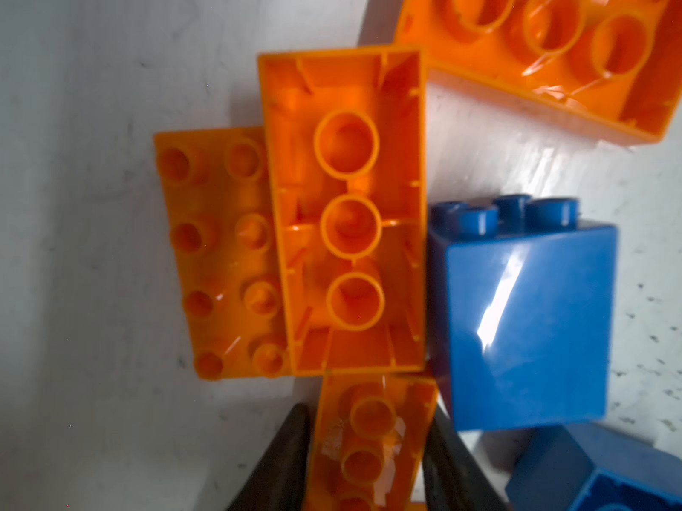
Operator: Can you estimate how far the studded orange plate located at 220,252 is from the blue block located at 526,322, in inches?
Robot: 3 inches
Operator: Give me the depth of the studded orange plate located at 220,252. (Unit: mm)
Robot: 71 millimeters
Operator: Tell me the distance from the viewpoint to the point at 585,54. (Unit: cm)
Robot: 6 centimeters
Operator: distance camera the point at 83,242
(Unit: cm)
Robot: 9 centimeters
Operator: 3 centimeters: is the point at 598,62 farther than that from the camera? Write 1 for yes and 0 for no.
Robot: 1
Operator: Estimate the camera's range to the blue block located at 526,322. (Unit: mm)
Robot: 52 millimeters
